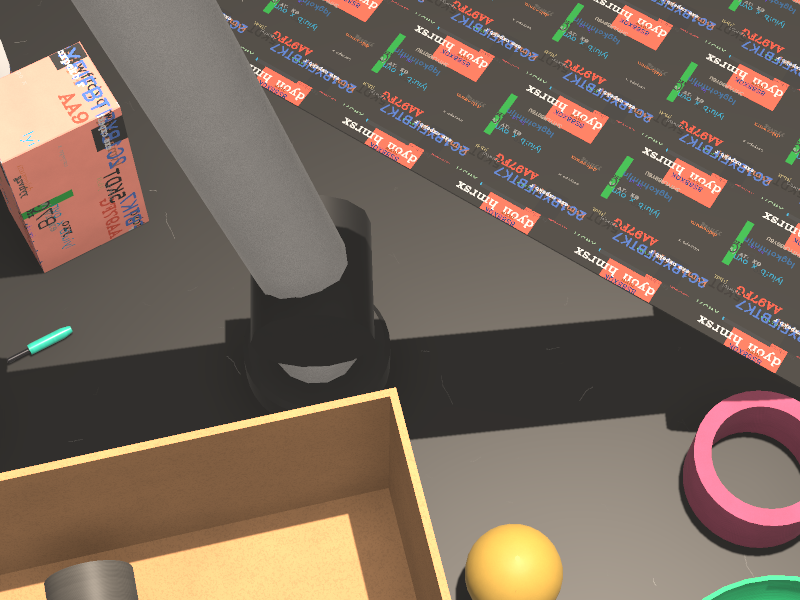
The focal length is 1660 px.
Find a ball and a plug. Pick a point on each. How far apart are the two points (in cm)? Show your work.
Ball: at (513, 565), depth ≈ 109.6 cm
Plug: at (42, 343), depth ≈ 122.8 cm
Gap across the image ≈ 36.9 cm
Depth gap = 122.8 - 109.6 = 13.2 cm
Straight-line distance = √(gap across the image² + depth gap²) = √(36.9² + 13.2²) = 39.2 cm
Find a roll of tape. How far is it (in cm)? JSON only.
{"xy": [710, 490], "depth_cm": 114.0}
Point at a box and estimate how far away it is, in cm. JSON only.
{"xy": [66, 158], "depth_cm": 115.5}
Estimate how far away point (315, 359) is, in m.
1.118
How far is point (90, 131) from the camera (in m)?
1.144
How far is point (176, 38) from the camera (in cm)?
81.5
